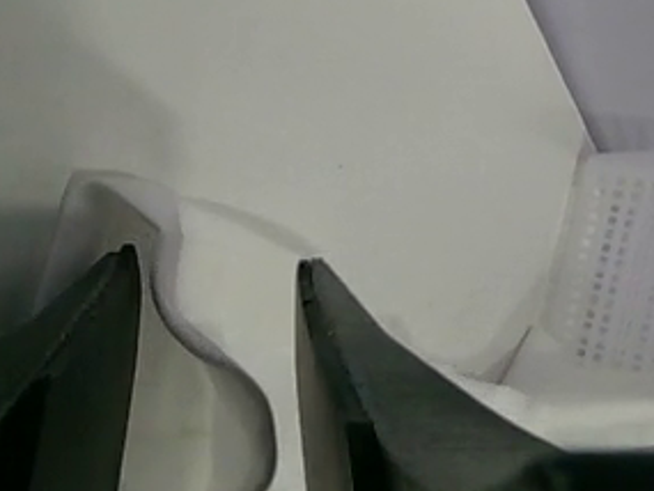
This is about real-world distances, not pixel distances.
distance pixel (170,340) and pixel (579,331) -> 58.0 centimetres
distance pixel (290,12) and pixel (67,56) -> 7.7 centimetres
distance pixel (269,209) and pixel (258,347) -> 3.6 centimetres
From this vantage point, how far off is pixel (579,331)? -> 71.8 centimetres
